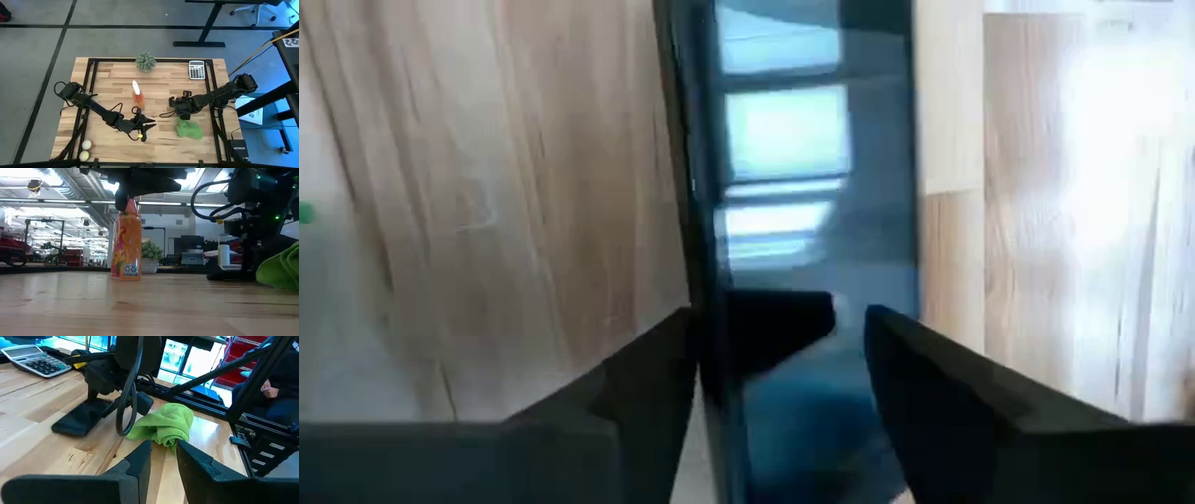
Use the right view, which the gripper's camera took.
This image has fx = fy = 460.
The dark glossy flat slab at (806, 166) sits 4.0 centimetres from the gripper's fingertips.
